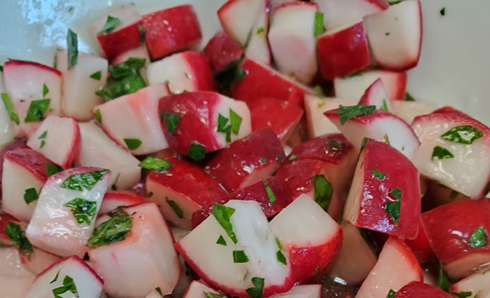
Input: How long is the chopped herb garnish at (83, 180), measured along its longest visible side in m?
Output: 0.012m
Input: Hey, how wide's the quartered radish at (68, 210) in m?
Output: 0.015m
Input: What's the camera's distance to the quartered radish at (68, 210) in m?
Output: 0.192m
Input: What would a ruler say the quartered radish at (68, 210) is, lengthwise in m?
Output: 0.023m
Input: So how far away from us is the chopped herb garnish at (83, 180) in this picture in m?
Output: 0.196m
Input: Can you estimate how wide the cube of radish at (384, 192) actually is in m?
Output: 0.017m
